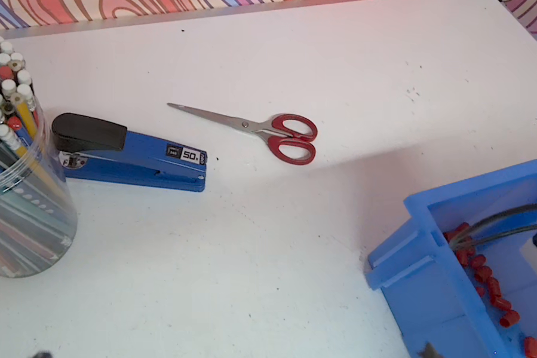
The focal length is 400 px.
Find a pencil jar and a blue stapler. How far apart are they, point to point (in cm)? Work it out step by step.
Pencil jar: at (12, 215), depth ≈ 27.3 cm
Blue stapler: at (104, 152), depth ≈ 37.4 cm
Offset across the image ≈ 4.9 cm
Depth offset = 37.4 - 27.3 = 10.1 cm
Distance = √(offset across the image² + depth offset²) = √(4.9² + 10.1²) = 11.2 cm
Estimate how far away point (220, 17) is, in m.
0.567
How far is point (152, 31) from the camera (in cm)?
52.9
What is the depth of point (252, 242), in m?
0.400
